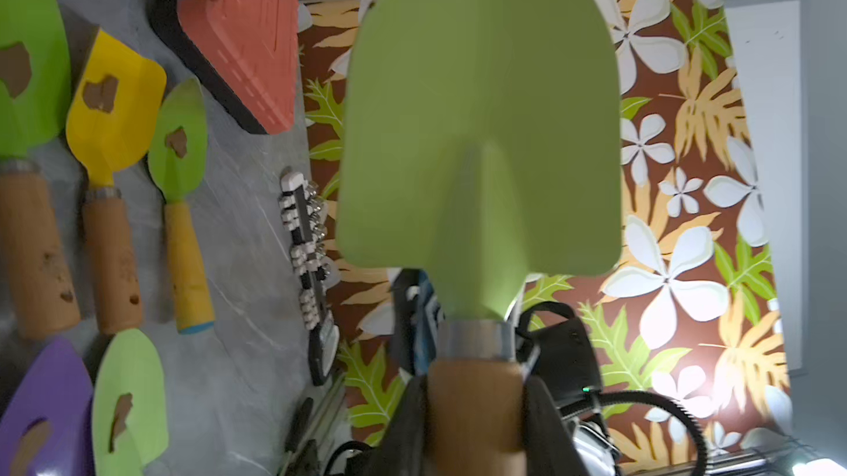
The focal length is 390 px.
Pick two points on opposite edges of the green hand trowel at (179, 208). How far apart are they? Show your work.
Real span: about 19.4 cm
Endpoints: (175, 87), (184, 333)
Apparent span = sqrt((184 - 175)^2 + (333 - 87)^2) = 246 px
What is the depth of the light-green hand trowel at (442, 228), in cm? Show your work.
Real span: about 6.9 cm
Endpoints: (338, 228), (619, 228)
Apparent span = 619 - 338 = 281 px
Distance = focal length * real span / apparent span = 390 * 6.9 / 281 = 9.6 cm
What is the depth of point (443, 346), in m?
0.09
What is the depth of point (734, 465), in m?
0.79
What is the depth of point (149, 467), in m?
0.29
